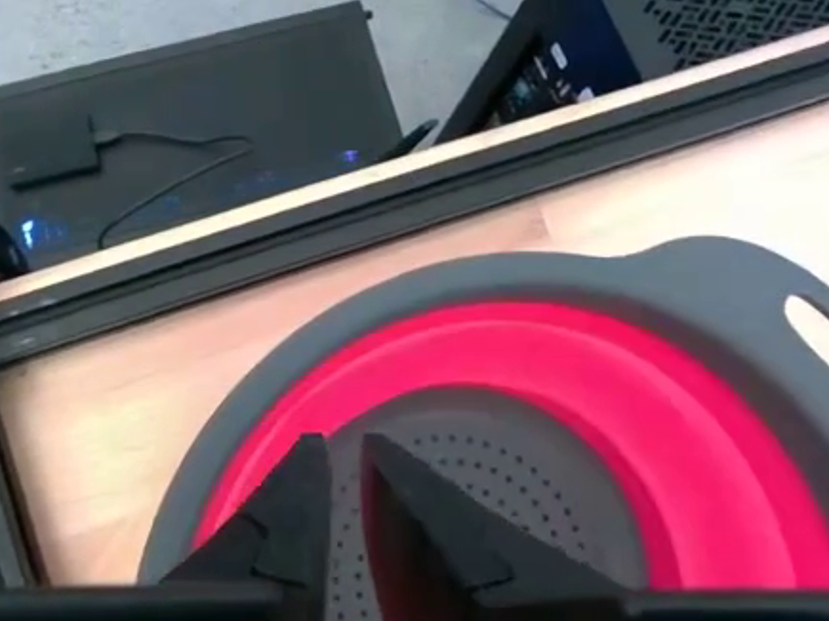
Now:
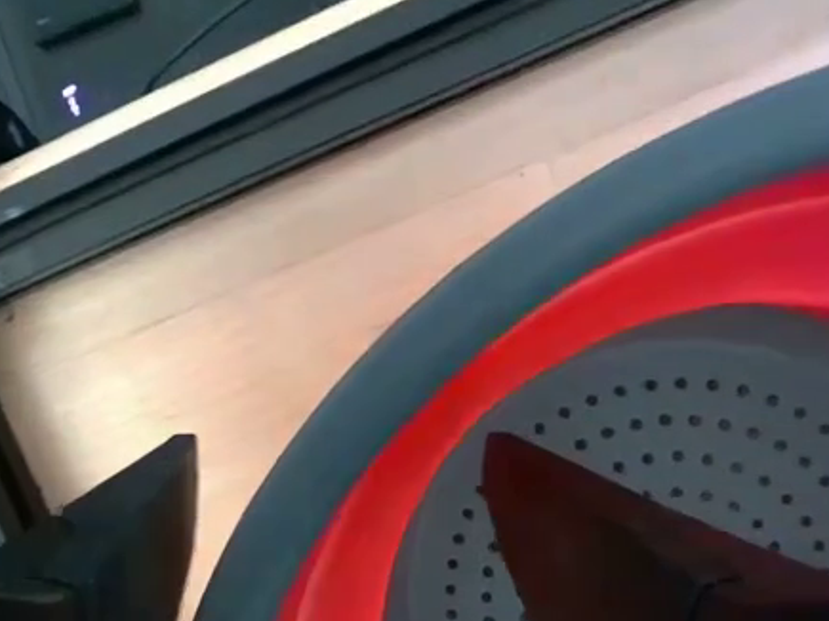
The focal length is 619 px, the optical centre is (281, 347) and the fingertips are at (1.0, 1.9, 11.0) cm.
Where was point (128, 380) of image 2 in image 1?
[102, 420]
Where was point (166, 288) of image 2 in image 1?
[139, 359]
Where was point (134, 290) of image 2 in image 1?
[117, 359]
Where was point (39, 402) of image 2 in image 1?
[35, 433]
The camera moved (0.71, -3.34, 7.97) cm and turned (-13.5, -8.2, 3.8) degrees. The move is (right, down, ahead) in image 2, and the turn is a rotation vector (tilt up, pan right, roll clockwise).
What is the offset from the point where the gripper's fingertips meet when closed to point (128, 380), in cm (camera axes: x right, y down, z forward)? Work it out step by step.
Same point in image 1: (102, 420)
Lens distortion: small
Corrected for the turn = (102, 420) rotated by (13.5, 8.2, -3.8) degrees = (196, 282)
Parallax in y = 282 - 380 = -98 px
Pixels from centre = 282 - 347 = -65 px
Depth = (focal length · move down - pixels from centre · move ahead) / parallax = (619 · (-3.34) - (-65) · 7.97) / (-98) = (-2067.46 - (-518.05)) / (-98) = -1549.41 / (-98) = 15.8 cm
Right of the camera = (x - centre x) · depth / focal length = (128 - 281) · 15.8 / 619 = -3.9 cm
Down from the camera = (y - centre y) · depth / focal length = (380 - 347) · 15.8 / 619 = 0.8 cm
Offset = (right, down, depth) - fingertips = (-3.9, 0.8, 15.8) - (1.0, 1.9, 11.0) = (-4.9, -1.1, 4.8) cm
Between the fingers? no
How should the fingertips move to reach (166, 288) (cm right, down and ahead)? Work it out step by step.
Same point in image 1: (139, 359)
Lens distortion: small
Corrected for the turn = (139, 359) rotated by (13.5, 8.2, -3.8) degrees = (224, 219)
Parallax in y = 219 - 288 = -69 px
Pixels from centre = 219 - 347 = -128 px
Depth = (focal length · move down - pixels from centre · move ahead) / parallax = (619 · (-3.34) - (-128) · 7.97) / (-69) = (-2067.46 - (-1020.16)) / (-69) = -1047.3 / (-69) = 15.2 cm
Right of the camera = (x - centre x) · depth / focal length = (166 - 281) · 15.2 / 619 = -2.8 cm
Down from the camera = (y - centre y) · depth / focal length = (288 - 347) · 15.2 / 619 = -1.4 cm
Offset = (right, down, depth) - fingertips = (-2.8, -1.4, 15.2) - (1.0, 1.9, 11.0) = (-3.8, -3.3, 4.2) cm
Between the fingers? no
